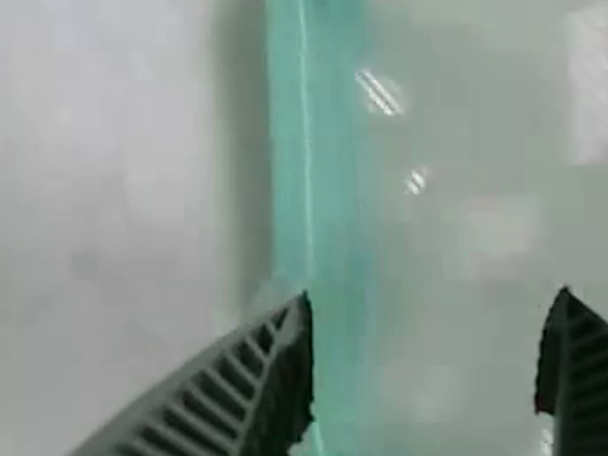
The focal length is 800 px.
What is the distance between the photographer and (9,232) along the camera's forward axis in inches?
7.27

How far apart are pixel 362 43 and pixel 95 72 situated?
0.199 feet

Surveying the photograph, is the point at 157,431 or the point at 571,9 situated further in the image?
the point at 571,9

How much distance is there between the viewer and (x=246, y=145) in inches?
7.02

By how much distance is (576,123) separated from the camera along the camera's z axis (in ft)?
0.557

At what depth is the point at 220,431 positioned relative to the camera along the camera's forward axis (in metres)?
0.100

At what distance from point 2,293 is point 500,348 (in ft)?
0.358

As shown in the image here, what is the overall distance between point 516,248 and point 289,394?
75mm

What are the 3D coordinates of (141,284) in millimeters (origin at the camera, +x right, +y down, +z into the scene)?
(-35, 12, 180)

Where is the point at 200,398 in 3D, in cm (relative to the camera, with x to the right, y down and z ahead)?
(-1.3, 2.1, 10.3)

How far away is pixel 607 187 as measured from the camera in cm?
16.8

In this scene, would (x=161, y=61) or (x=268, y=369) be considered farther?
(x=161, y=61)

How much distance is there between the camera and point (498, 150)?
17.2cm

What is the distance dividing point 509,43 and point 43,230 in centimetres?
11.1

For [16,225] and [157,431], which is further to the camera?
[16,225]

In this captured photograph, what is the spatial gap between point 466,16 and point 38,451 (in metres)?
0.133

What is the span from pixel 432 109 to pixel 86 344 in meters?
0.091

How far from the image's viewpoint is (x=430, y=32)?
0.574 ft

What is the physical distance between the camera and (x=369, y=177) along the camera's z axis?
17.5cm

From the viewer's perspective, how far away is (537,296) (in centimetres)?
17.0

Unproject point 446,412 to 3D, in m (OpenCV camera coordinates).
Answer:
(0.030, 0.039, 0.172)
